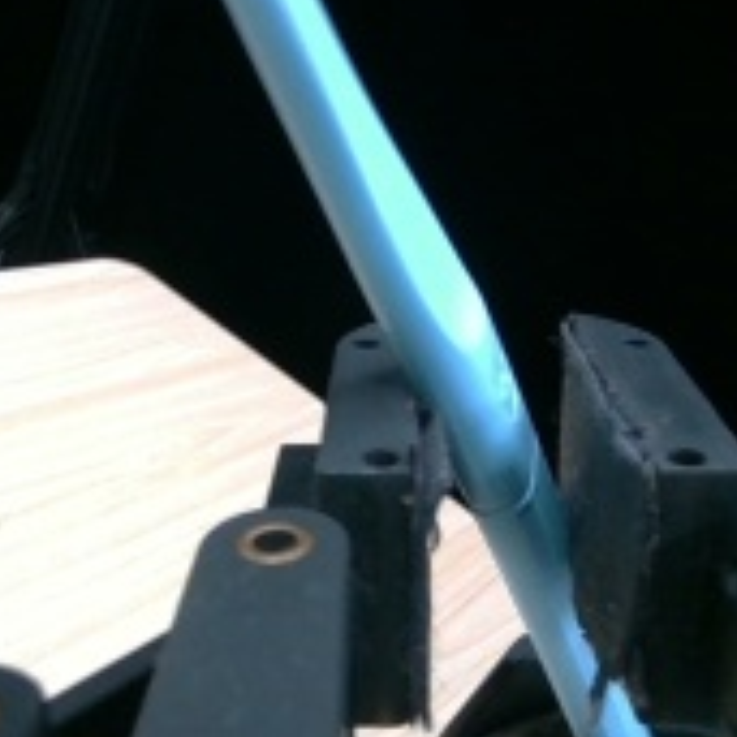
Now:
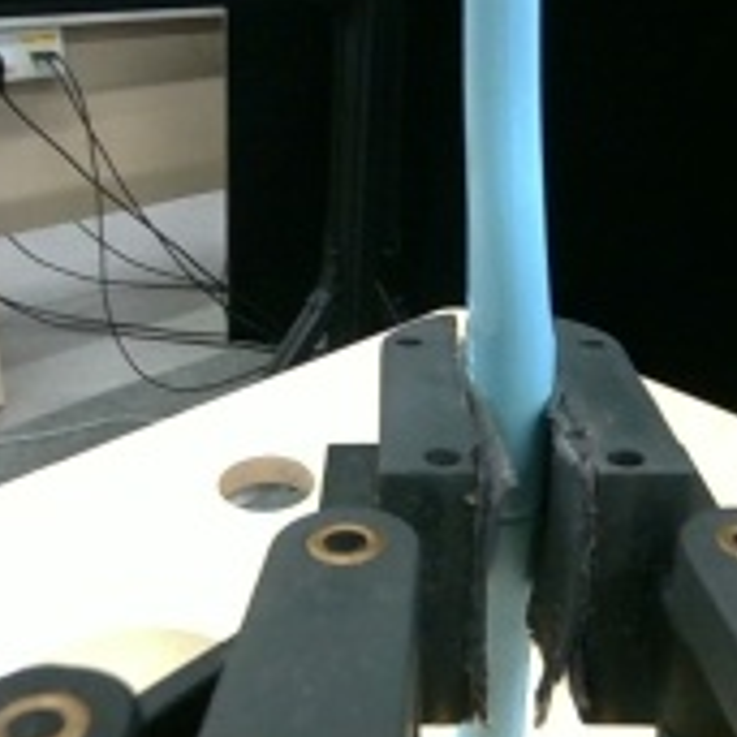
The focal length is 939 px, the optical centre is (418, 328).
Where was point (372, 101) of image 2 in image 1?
[110, 23]
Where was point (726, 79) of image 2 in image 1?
[455, 112]
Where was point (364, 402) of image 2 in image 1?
out of view
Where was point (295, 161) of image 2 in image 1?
[10, 59]
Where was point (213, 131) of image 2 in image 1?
out of view
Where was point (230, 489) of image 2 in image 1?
out of view
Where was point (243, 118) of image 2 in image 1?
out of view
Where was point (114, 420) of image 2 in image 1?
out of view
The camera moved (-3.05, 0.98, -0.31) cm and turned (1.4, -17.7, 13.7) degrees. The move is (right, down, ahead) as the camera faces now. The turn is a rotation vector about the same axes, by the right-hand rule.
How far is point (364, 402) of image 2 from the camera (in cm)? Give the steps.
Match in image 1: out of view, so can't triangulate
Depth ≈ 55.4 cm
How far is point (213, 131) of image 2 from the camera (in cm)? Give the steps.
Match in image 1: out of view, so can't triangulate
Depth ≈ 186.1 cm
